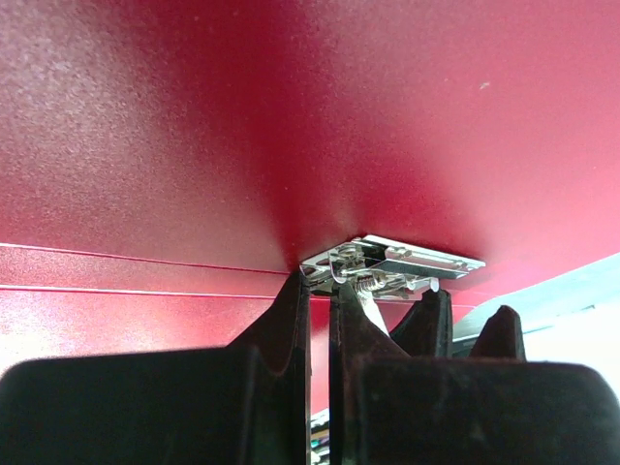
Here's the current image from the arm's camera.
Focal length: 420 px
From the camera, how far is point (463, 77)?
The picture puts point (463, 77) at a depth of 7.6 centimetres.
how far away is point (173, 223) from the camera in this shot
From the lens, point (173, 223) is about 9.6 centimetres away.
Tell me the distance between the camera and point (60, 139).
The distance between the camera and point (60, 139) comes out to 6.5 centimetres.
